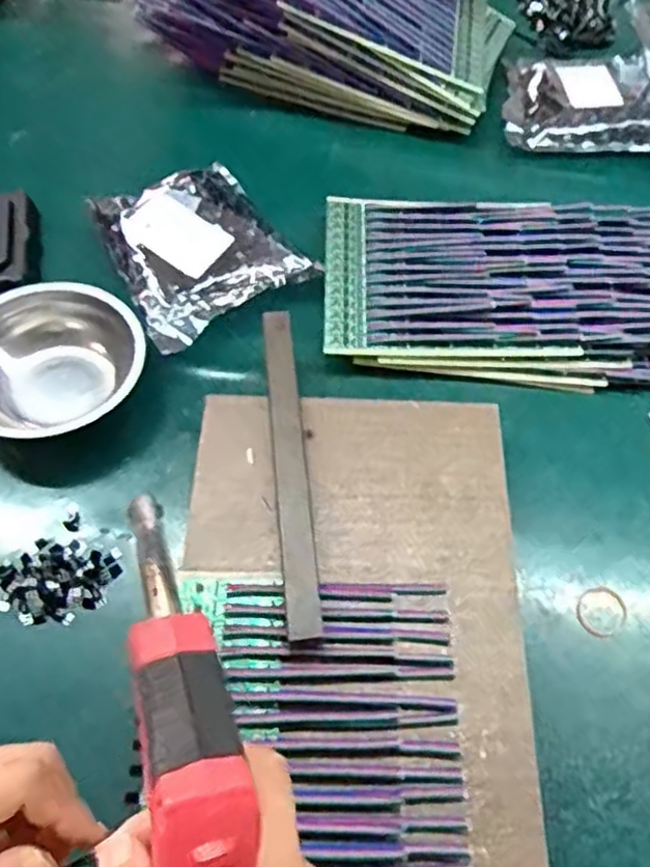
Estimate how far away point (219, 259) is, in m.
0.55
